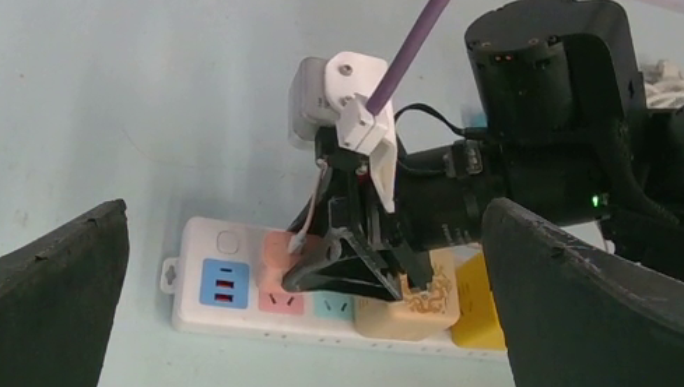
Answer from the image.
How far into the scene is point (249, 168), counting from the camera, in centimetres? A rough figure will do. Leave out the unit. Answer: 52
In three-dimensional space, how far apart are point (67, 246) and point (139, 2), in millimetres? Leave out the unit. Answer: 502
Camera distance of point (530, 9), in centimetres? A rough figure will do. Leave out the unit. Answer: 29
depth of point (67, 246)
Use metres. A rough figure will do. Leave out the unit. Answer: 0.11
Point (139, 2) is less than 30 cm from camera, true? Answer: no
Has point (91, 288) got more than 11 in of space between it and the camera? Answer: no
